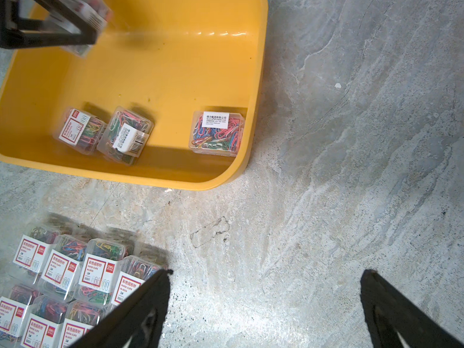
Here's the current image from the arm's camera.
Right or left: which way to slide the gripper toward the yellow tray @ (173, 60)? -> left
How far must the jaws travel forward to reach the level of the yellow tray @ (173, 60)? In mm, please. Number only. -> 292
